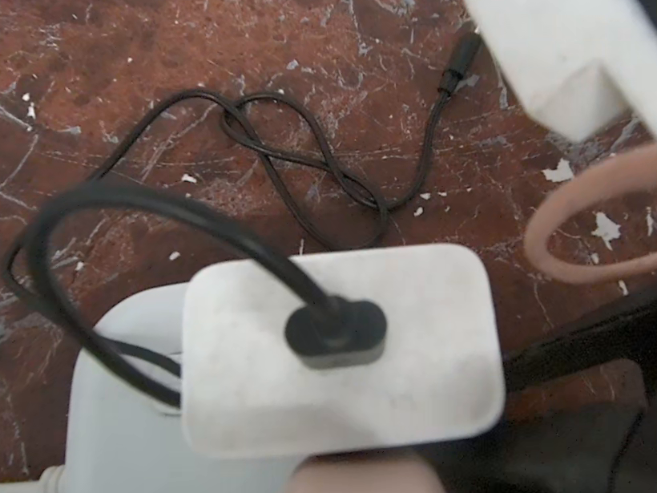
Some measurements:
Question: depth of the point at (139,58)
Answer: Depth: 20.3 cm.

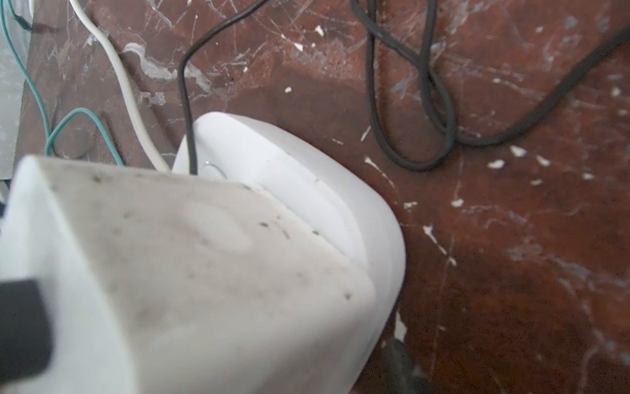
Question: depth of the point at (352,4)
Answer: Depth: 10.3 cm.

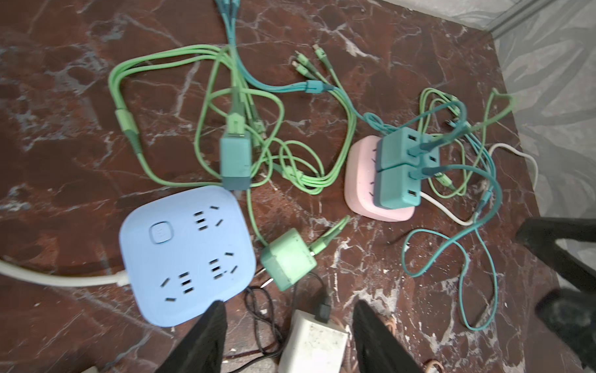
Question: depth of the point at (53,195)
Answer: Depth: 17.8 cm.

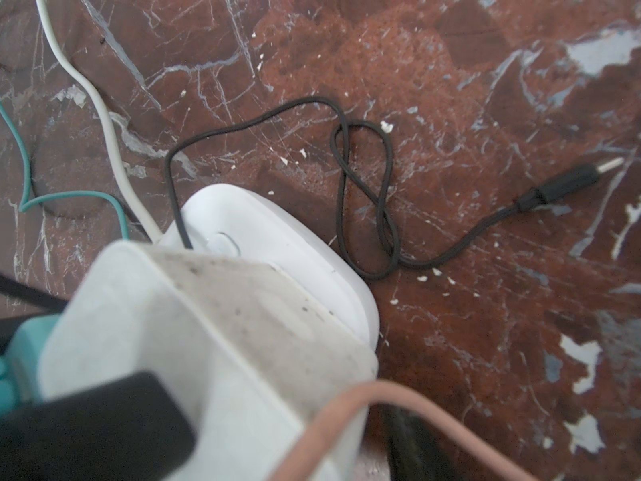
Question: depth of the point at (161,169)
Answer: Depth: 17.9 cm.

